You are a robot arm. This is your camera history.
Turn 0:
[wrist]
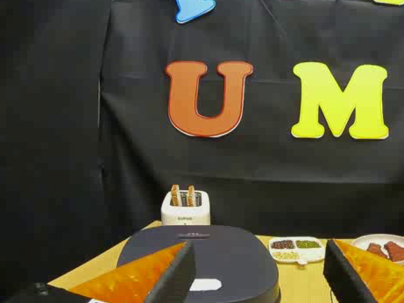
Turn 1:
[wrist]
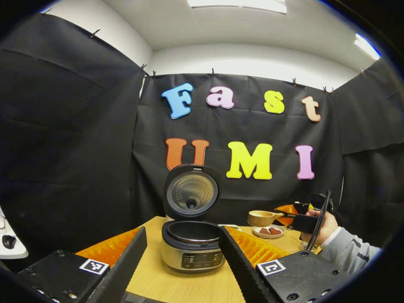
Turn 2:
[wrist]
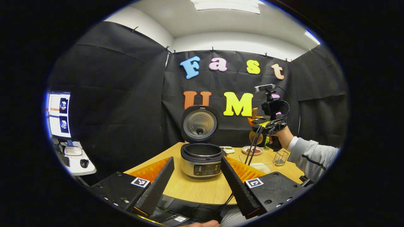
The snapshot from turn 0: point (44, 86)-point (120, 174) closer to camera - Point (44, 86)
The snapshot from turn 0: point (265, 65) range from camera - 88.4 cm
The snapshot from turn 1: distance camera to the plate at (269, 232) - 65.1 cm
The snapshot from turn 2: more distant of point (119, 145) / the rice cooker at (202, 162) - Point (119, 145)
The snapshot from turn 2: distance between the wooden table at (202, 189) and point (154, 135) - 86.6 cm
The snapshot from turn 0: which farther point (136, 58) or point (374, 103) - Point (136, 58)
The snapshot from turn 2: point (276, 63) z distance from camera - 89.2 cm
